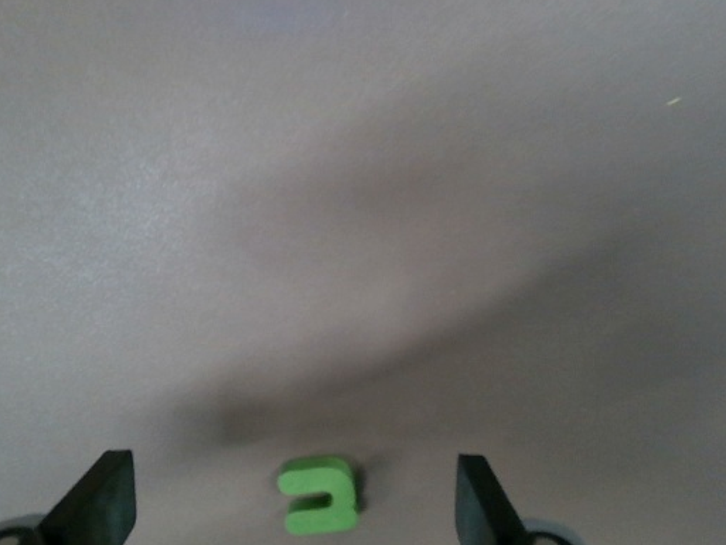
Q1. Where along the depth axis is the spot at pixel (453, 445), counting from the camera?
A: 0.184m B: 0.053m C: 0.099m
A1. A

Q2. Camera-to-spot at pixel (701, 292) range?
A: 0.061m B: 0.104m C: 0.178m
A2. C

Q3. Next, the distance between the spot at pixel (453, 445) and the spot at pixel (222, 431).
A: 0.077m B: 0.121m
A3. A

